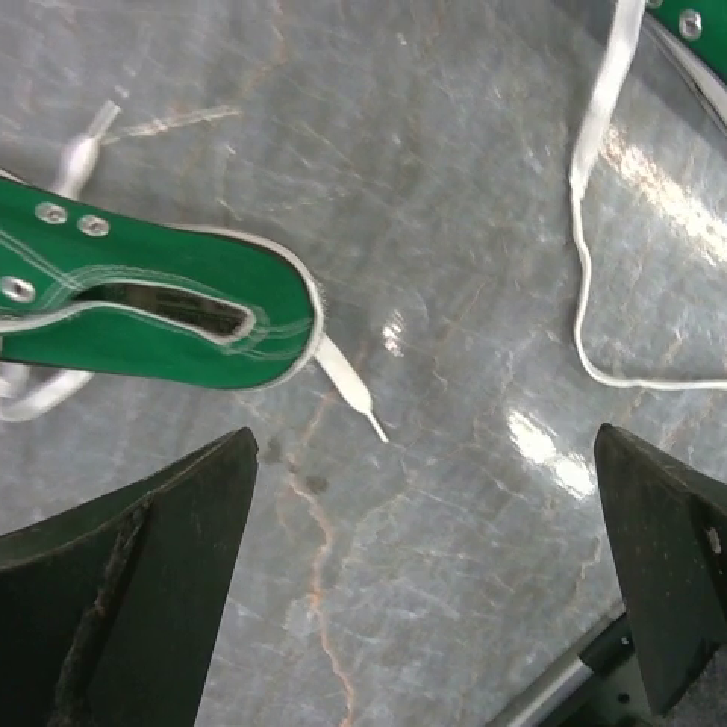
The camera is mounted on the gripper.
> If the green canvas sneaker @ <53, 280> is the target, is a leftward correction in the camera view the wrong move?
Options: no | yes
no
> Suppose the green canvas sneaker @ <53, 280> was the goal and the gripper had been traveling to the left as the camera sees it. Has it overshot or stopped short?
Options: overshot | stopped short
stopped short
